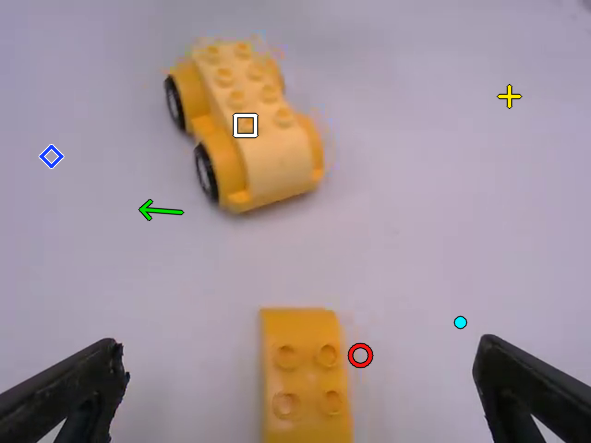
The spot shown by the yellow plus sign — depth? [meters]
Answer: about 0.281m
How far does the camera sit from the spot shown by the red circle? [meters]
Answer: about 0.162m
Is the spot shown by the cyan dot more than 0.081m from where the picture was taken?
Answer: yes
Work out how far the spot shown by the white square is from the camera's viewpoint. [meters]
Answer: about 0.158m
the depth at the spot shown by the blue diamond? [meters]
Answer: about 0.181m
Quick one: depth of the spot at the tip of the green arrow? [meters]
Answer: about 0.177m
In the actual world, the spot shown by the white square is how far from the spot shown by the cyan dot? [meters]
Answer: about 0.140m
